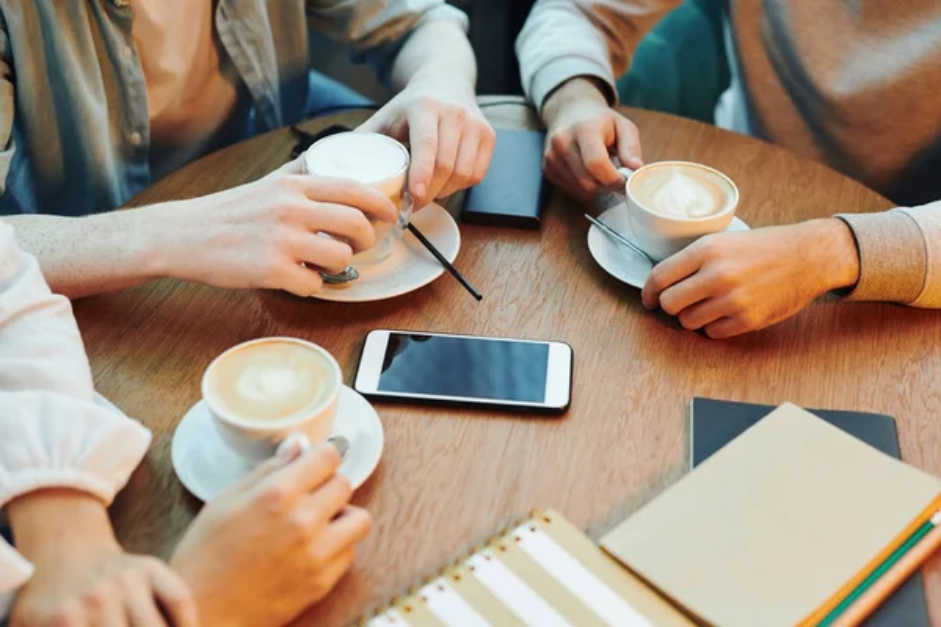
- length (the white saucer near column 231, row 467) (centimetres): 14
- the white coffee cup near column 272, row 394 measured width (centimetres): 8
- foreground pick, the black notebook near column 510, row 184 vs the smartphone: smartphone
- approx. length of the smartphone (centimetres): 15
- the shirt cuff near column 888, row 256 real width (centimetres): 7
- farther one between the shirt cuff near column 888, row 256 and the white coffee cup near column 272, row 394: shirt cuff
